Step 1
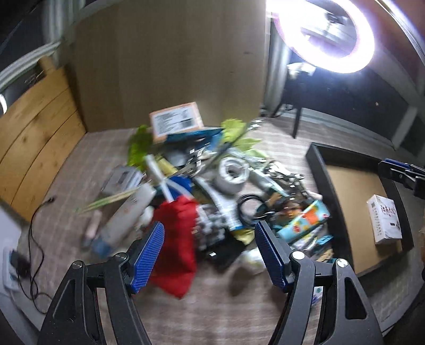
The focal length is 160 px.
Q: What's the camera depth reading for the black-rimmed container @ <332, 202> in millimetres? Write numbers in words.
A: Two hundred thirty millimetres.
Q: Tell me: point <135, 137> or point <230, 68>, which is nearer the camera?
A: Point <230, 68>.
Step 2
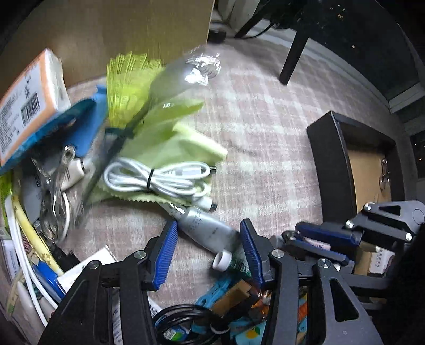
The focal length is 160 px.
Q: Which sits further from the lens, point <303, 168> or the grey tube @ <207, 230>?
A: Point <303, 168>.
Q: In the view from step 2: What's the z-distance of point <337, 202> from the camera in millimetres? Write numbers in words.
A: One hundred twenty-eight millimetres.
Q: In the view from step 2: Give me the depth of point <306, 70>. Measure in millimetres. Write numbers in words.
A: Two hundred three millimetres.
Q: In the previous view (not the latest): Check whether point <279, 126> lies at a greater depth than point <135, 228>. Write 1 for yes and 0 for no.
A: 1
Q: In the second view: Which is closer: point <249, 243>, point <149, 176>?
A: Point <249, 243>.
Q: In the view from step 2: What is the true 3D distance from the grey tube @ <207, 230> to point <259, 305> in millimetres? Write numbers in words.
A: Eighty millimetres.
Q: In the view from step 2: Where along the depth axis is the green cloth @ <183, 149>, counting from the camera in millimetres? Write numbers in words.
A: One hundred twenty-four millimetres.
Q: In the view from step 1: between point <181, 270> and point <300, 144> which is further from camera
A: Point <300, 144>.
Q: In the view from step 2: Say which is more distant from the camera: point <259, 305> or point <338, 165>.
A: Point <338, 165>.
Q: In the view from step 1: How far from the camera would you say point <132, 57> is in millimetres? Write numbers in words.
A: Two hundred forty-two millimetres.
